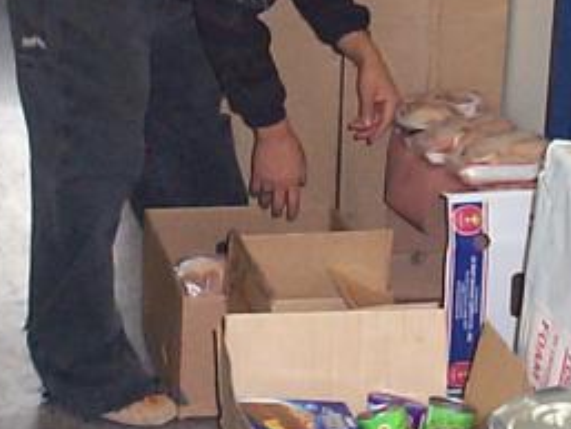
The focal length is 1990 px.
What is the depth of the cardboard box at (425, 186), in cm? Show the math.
Edges: (389, 134), (464, 190)
Real size ~ 17.1 cm
Size in pixels = sqrt((464 - 389)**2 + (190 - 134)**2) = 94 px
Depth = focal length * real size / size in pixels = 1990 * 17.1 / 94 = 362.0 cm
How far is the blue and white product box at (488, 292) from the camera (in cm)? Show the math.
Edges: (466, 191), (462, 394)
Real size ~ 32.2 cm
Size in pixels = sqrt((466 - 462)**2 + (394 - 191)**2) = 203 px
Depth = focal length * real size / size in pixels = 1990 * 32.2 / 203 = 315.7 cm
